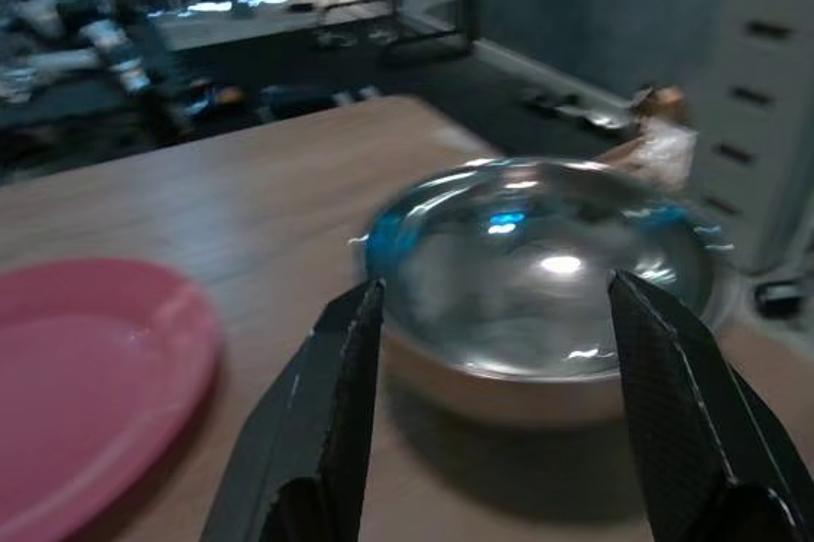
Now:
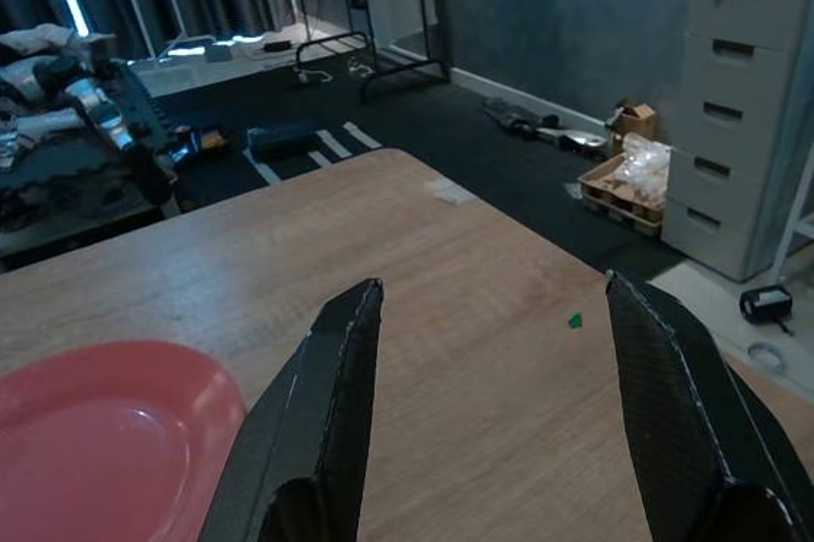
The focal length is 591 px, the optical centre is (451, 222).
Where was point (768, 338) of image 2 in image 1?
[777, 334]
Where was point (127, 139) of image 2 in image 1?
[142, 83]
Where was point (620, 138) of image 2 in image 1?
[641, 121]
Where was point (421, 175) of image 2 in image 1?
[429, 123]
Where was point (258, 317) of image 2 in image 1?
[245, 246]
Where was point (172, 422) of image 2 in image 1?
[143, 339]
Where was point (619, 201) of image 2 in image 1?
[634, 185]
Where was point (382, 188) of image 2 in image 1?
[388, 133]
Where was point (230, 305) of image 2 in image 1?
[218, 234]
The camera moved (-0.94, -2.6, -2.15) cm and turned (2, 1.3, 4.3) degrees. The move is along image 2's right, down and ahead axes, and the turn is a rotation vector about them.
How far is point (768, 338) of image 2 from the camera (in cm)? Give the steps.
In image 1: (777, 334)
Lens distortion: small
Without the rotation = (777, 334) rotated by (-2, -1.3, -4.3) degrees = (770, 330)
Parallax in y = 330 - 338 = -8 px, too small to triangulate
Depth ≈ 130.4 cm
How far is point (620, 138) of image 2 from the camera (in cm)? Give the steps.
In image 1: (641, 121)
Lens distortion: small
Without the rotation = (641, 121) rotated by (-2, -1.3, -4.3) degrees = (618, 129)
Parallax in y = 129 - 138 = -9 px, too small to triangulate
Depth ≈ 194.2 cm
